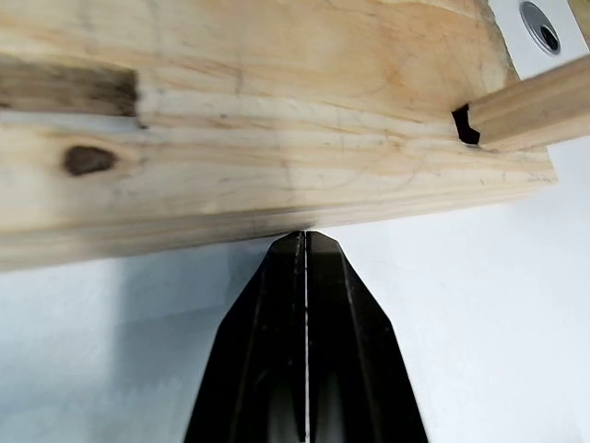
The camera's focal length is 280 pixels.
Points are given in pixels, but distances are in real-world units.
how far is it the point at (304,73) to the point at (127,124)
5.2 centimetres
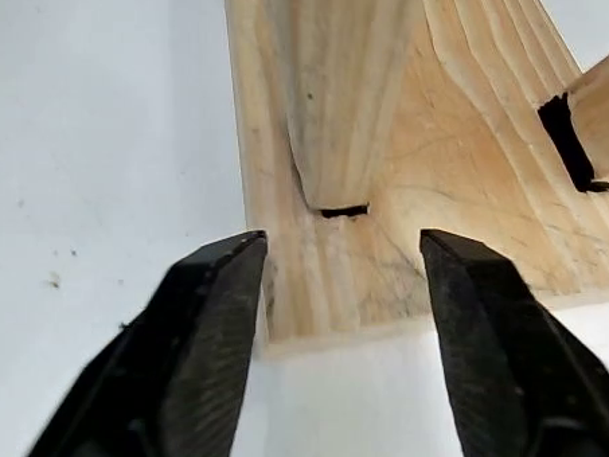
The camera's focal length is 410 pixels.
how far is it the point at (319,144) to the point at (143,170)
7.1 centimetres
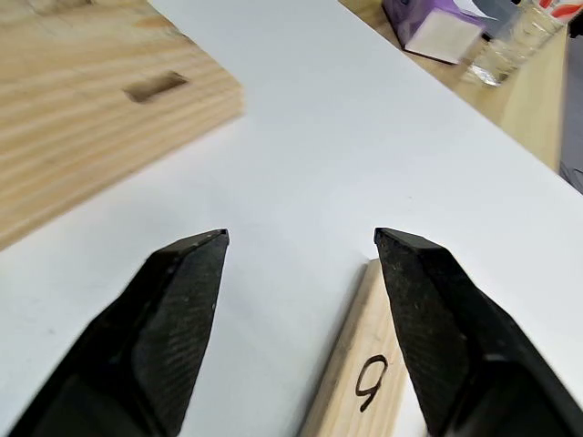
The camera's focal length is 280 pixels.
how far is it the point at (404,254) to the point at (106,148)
16.4 centimetres
